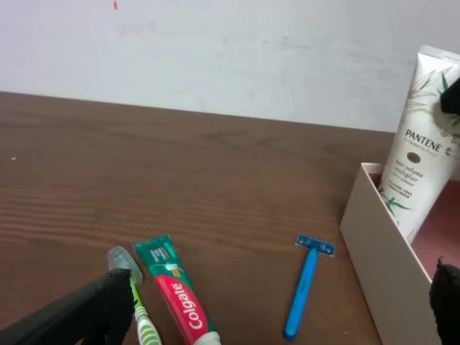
Is the toothpaste at (x=156, y=253) beyond where the jaws end up after a 22cm advance along their pointing direction?

No

Quick sanity check: is the green-white toothbrush closer than 50cm to the end effector tips?

Yes

How far forward must the end effector still travel before its fingertips draw even with the blue razor (centimeters)? Tell me briefly.

I'd say 19.6cm.

Left or right: which way must the jaws travel to line up with the blue razor? Tell me briefly.

Right, that's it.

is the toothpaste at (x=156, y=253) left of the jaws

Yes

